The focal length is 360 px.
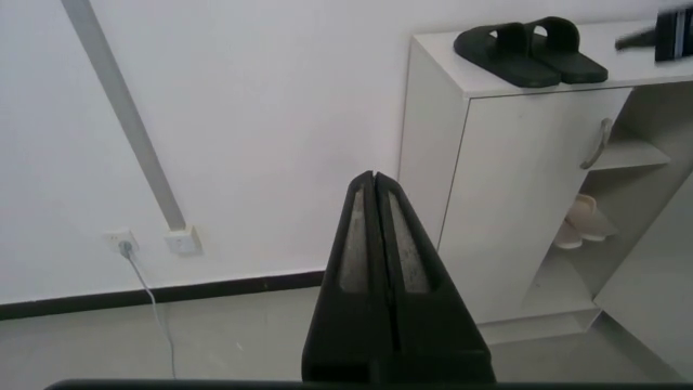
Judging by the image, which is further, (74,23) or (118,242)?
(118,242)

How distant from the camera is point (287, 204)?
40.45 inches

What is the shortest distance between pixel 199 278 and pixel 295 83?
751mm

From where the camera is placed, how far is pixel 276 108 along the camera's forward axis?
2.756 ft

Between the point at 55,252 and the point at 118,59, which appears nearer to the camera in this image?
the point at 118,59

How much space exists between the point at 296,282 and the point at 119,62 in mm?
828

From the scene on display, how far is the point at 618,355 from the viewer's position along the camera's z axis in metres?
1.107

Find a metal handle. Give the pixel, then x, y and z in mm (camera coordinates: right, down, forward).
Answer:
(603, 140), at (450, -101, 613)

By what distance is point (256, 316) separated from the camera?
1.193 meters

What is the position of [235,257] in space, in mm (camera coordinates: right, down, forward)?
(-354, 189, 1140)

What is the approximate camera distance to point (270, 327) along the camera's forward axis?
3.827 feet

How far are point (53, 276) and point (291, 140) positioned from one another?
891 mm

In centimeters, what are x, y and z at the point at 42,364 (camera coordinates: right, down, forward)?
(-93.2, 51.2, 108.3)

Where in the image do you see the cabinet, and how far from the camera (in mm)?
(433,130), 685 mm

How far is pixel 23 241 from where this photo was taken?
3.268 ft

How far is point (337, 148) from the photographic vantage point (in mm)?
932

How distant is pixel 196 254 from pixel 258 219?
24.4 centimetres

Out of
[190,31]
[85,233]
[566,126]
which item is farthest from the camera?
[85,233]

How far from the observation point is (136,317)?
3.883 ft
